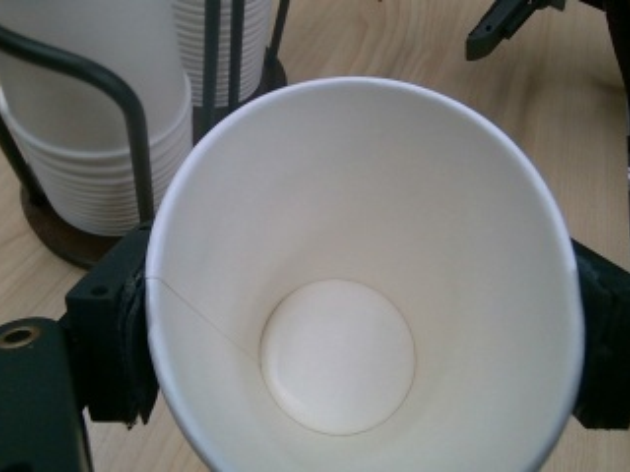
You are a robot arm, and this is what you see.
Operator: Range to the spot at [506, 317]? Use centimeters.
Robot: 8.5 centimetres.
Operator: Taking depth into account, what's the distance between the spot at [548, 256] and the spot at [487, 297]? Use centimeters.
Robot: 1.6 centimetres.
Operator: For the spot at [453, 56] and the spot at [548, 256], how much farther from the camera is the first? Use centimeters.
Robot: 30.4 centimetres.
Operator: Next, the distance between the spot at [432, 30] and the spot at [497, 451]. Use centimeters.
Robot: 40.3 centimetres.
